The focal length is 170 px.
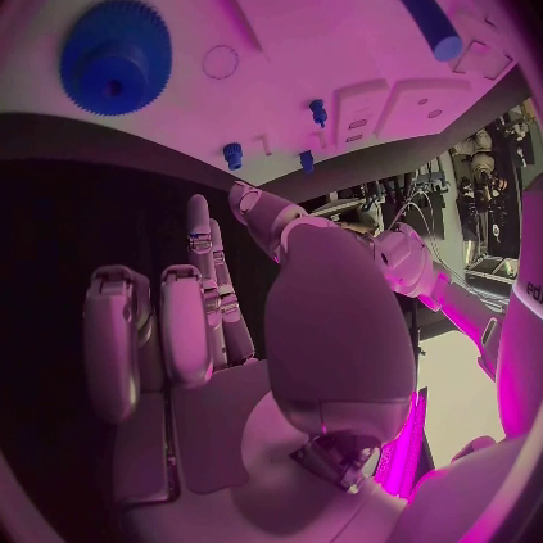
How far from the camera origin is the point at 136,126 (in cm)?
9.3

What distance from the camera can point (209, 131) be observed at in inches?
5.54

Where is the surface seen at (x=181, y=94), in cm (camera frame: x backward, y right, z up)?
(-8.7, -6.3, 10.2)

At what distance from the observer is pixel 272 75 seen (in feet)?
0.317

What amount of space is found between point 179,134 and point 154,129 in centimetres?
2.5

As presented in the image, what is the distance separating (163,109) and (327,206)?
65.48 inches

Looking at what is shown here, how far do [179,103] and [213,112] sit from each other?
3.2 centimetres

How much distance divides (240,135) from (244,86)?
0.208 ft

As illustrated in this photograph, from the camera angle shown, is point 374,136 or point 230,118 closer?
point 230,118

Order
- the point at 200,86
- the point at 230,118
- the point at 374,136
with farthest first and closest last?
the point at 374,136 > the point at 230,118 > the point at 200,86

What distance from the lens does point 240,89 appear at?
10.3cm

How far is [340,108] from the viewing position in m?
0.138

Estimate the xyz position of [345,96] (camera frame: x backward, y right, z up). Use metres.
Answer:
(-0.123, 0.073, 0.130)

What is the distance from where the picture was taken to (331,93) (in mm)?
125

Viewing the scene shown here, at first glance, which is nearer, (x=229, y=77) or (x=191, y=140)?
(x=229, y=77)

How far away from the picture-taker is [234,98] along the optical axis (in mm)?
110

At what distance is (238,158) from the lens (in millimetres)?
180
